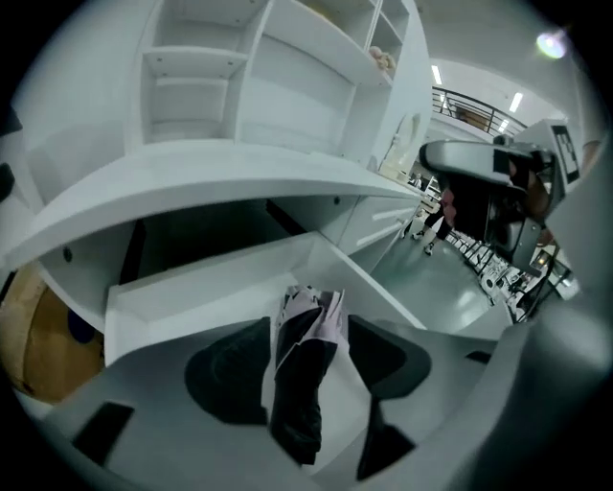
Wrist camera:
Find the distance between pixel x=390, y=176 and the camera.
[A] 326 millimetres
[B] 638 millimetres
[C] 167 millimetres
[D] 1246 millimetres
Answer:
[D]
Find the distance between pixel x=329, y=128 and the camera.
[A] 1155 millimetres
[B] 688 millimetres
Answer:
[B]
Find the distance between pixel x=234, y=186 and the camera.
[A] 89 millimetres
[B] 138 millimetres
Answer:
[A]
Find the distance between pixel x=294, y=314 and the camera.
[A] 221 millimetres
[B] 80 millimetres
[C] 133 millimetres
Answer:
[C]
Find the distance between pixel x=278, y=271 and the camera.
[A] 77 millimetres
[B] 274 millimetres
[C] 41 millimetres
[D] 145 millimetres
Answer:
[B]
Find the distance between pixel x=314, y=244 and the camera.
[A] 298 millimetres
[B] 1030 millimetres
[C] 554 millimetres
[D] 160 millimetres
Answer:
[A]
